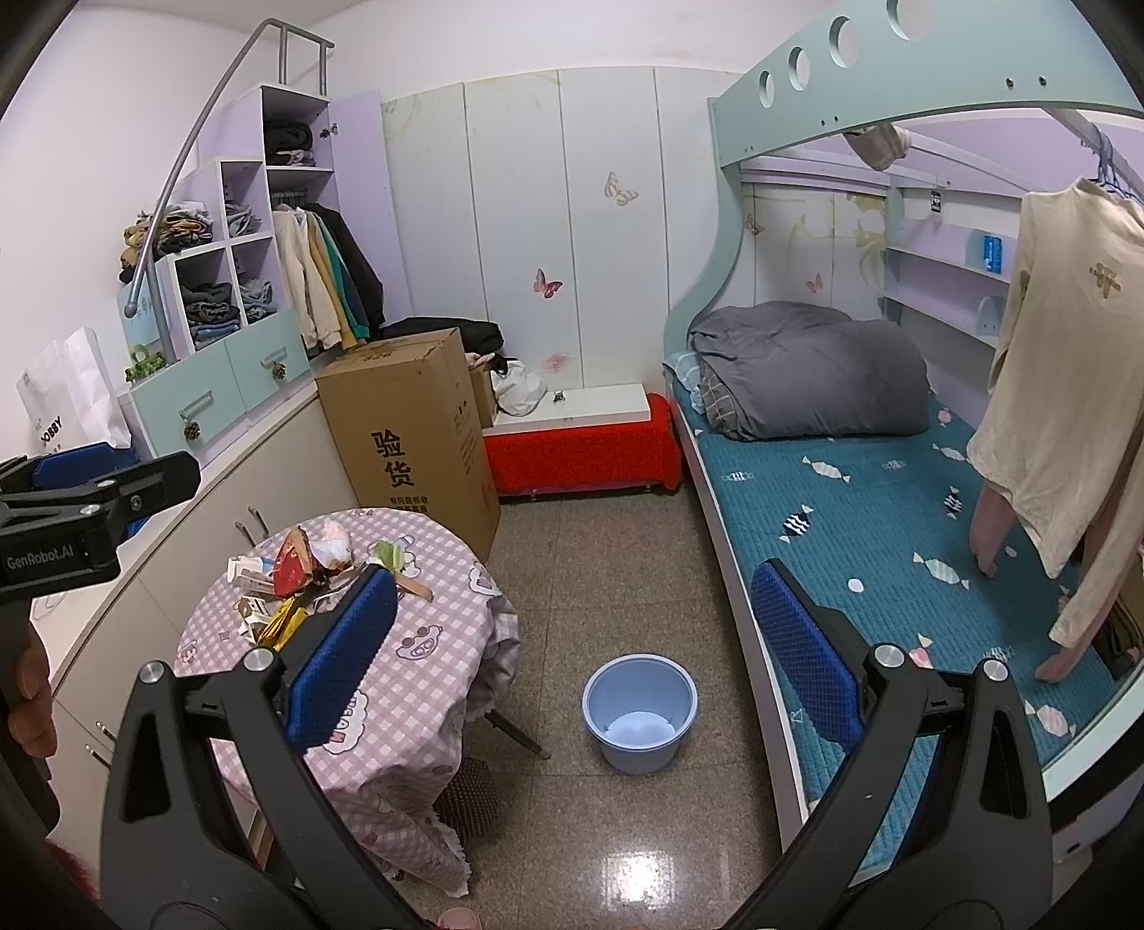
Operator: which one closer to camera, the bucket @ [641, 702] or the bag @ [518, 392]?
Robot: The bucket
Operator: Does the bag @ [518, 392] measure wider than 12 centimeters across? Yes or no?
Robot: Yes
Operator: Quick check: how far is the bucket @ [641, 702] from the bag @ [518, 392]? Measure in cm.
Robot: 126.9 centimeters
